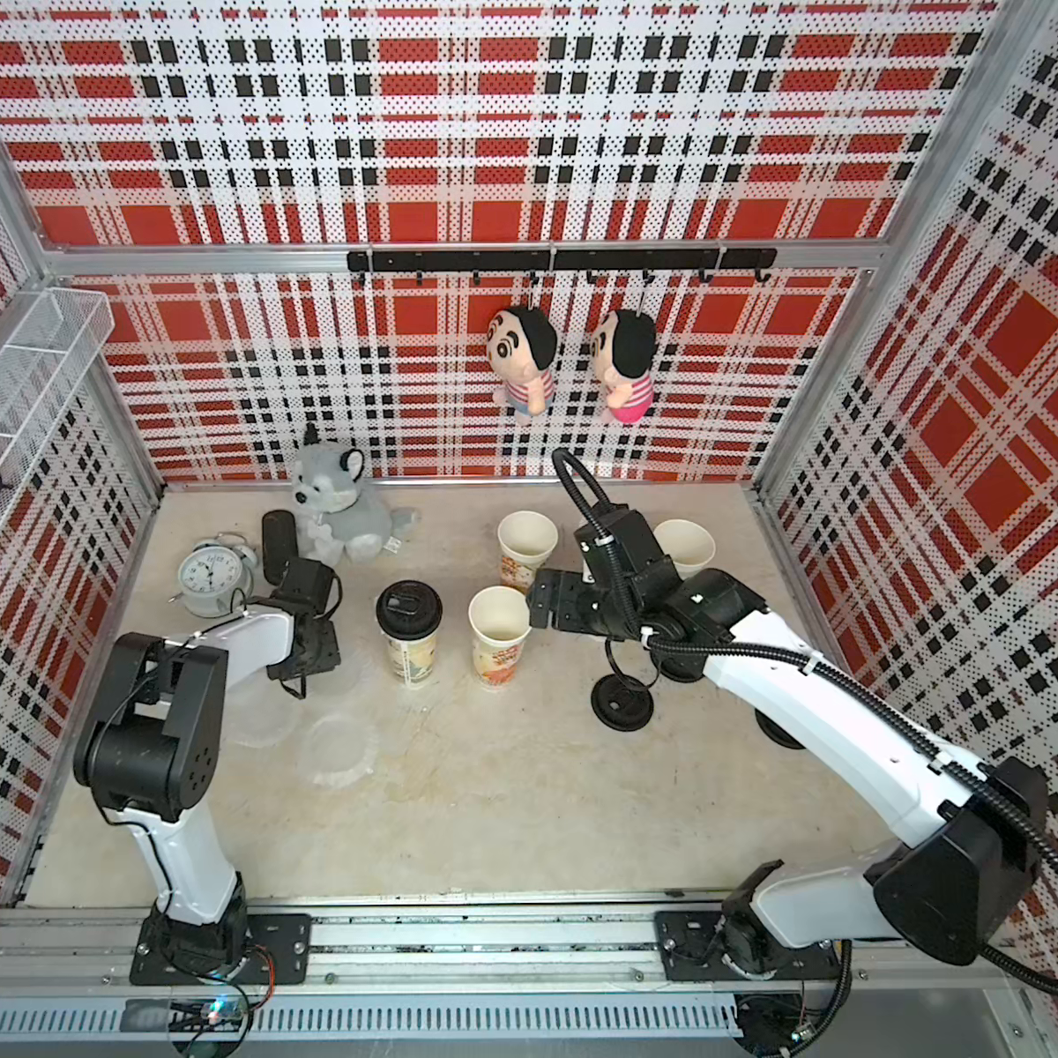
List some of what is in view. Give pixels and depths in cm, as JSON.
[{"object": "black glasses case", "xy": [278, 526], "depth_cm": 115.0}, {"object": "black hook rail", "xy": [704, 260], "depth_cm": 90.4}]
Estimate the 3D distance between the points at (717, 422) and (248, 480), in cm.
90.0
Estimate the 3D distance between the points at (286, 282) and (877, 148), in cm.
80.9
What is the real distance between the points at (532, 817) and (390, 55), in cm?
94.9
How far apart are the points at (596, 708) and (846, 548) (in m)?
0.503
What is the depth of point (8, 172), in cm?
82.1
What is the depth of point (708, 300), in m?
0.997
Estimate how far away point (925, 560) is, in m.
0.883
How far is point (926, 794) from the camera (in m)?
0.419
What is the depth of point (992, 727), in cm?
77.7
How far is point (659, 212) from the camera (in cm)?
88.8
